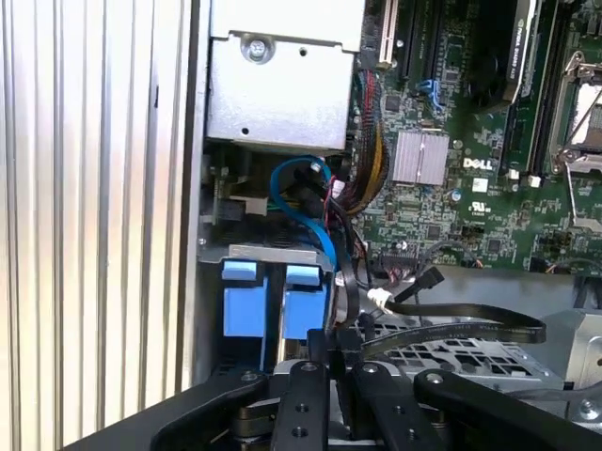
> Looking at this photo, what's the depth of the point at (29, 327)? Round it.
34 cm.
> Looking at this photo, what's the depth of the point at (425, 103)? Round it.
31 cm.
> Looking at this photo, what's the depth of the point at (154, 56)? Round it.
31 cm.
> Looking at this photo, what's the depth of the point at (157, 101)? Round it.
32 cm.
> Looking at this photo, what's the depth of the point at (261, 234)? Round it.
22 cm.
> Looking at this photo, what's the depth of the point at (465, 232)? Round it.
33 cm.
